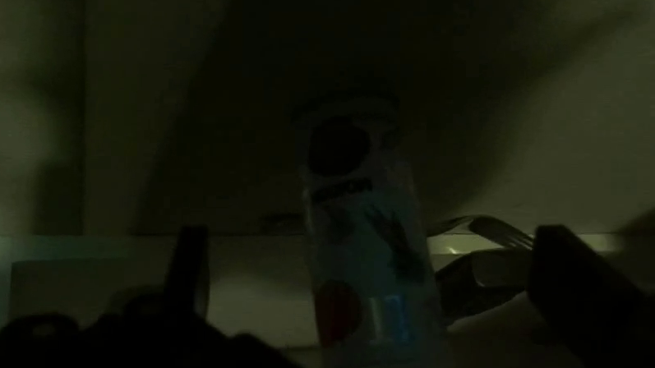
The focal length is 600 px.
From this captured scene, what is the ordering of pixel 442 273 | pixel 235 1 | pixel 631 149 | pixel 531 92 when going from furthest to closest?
pixel 442 273 > pixel 631 149 > pixel 531 92 > pixel 235 1

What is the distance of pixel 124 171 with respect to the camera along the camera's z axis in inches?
9.83

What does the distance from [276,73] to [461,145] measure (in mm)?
107

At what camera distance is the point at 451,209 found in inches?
13.75

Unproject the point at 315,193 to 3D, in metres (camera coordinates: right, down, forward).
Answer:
(-0.004, 0.003, 0.197)

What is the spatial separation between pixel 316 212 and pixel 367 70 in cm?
4.9

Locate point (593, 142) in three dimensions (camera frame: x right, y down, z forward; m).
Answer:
(0.118, -0.019, 0.285)

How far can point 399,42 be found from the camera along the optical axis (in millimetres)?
184

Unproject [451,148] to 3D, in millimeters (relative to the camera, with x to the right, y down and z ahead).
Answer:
(52, -15, 265)

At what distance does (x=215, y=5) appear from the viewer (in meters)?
0.16

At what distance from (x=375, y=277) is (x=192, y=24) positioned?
0.303 ft

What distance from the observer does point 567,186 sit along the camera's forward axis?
0.34m

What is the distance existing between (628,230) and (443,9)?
348 mm

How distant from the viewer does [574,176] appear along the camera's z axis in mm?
326

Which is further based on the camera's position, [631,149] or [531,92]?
[631,149]

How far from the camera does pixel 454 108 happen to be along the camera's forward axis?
231mm

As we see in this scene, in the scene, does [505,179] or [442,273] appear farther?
[442,273]

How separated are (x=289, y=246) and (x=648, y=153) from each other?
0.19 meters

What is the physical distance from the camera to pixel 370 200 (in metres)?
0.19

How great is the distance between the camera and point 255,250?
0.34 meters

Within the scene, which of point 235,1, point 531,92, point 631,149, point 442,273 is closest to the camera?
point 235,1

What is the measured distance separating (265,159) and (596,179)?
188mm

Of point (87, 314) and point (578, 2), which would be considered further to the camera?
point (87, 314)
